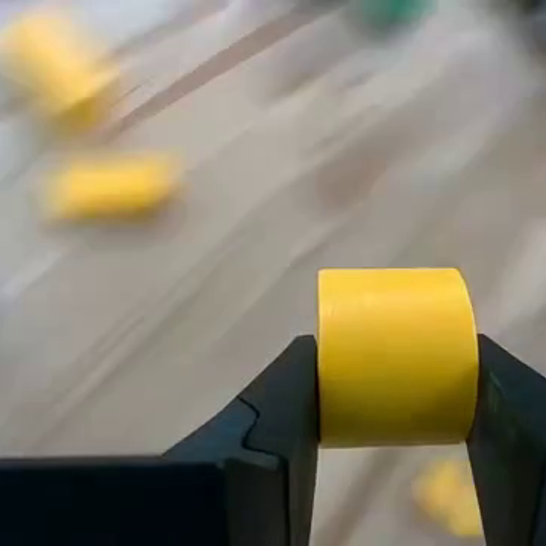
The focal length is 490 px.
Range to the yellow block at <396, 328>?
90mm

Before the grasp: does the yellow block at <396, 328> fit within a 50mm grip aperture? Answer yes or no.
yes

